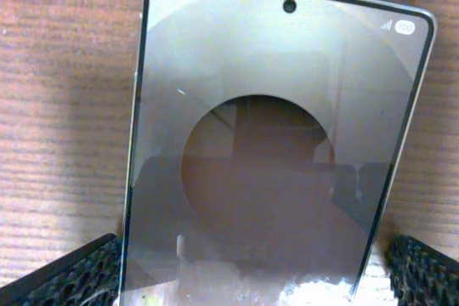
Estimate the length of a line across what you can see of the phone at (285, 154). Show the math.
Physical size ≈ 8.6 cm
Edges: (130, 145), (397, 162)
Size in pixels = √((397 − 130)² + (162 − 145)²) = 268 px
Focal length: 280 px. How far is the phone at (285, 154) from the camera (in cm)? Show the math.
Distance from the camera = focal length × physical size / size in pixels = 280 × 8.6 / 268 = 9.0 cm
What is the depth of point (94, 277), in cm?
8.1
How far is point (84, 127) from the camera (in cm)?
8.8
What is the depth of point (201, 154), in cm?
8.7
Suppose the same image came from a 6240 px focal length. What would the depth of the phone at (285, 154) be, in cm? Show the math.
Distance from the camera = focal length × physical size / size in pixels = 6240 × 8.6 / 268 = 200.2 cm
